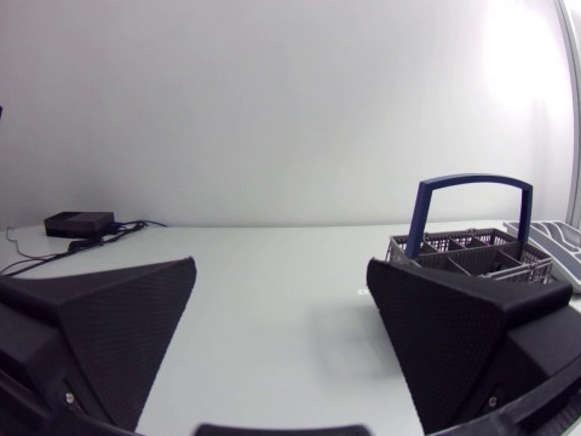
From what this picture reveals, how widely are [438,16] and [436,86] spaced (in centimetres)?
27.4

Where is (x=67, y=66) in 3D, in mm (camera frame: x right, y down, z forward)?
(-803, -528, 622)

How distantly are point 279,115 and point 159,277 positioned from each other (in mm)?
722

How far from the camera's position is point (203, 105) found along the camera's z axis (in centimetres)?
71.1

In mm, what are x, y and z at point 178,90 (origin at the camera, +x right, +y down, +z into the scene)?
(-327, -370, 692)

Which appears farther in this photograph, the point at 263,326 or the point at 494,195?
the point at 494,195

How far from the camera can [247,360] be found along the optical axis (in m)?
0.298

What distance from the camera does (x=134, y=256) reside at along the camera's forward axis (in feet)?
1.870

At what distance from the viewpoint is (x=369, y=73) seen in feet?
2.312

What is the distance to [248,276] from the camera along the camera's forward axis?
19.96 inches

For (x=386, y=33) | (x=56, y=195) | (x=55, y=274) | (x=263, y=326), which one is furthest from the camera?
(x=56, y=195)

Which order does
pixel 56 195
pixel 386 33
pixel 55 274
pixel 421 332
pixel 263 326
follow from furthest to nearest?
pixel 56 195 > pixel 386 33 > pixel 55 274 > pixel 263 326 > pixel 421 332

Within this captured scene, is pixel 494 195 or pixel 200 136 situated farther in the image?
pixel 494 195

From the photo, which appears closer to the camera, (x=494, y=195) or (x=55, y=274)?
(x=55, y=274)

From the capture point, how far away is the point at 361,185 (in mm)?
800

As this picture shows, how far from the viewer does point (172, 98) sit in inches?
27.47

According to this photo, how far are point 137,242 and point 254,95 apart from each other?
1.709 ft

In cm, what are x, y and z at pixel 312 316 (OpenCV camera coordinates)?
(3.4, 14.7, 38.8)

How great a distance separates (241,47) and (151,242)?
1.964 ft

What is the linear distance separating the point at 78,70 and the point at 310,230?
38.08 inches

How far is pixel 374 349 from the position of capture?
12.24 inches

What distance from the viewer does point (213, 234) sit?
73.7cm

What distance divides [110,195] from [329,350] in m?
0.823
